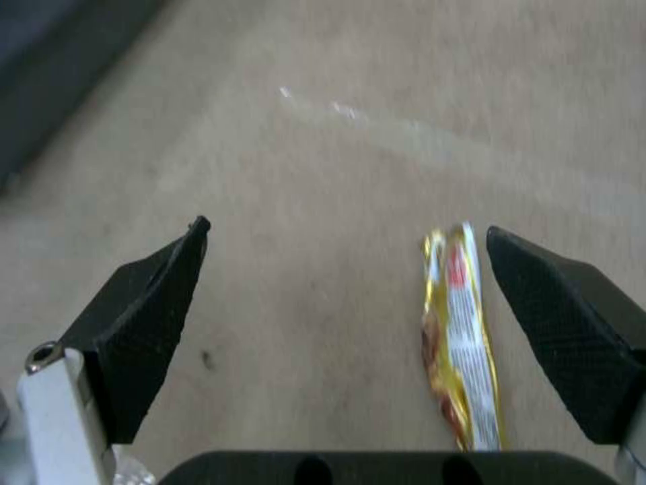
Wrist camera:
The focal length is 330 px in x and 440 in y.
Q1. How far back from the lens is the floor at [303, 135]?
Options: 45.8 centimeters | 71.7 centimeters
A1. 45.8 centimeters

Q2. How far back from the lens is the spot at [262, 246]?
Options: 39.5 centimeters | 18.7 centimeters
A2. 39.5 centimeters

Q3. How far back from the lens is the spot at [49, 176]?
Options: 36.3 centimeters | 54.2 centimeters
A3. 54.2 centimeters

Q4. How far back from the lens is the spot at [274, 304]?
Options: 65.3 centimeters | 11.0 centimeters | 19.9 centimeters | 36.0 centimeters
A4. 36.0 centimeters

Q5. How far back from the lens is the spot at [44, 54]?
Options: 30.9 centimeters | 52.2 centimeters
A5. 52.2 centimeters

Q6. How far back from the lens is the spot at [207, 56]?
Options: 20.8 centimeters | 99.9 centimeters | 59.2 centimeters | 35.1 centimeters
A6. 59.2 centimeters

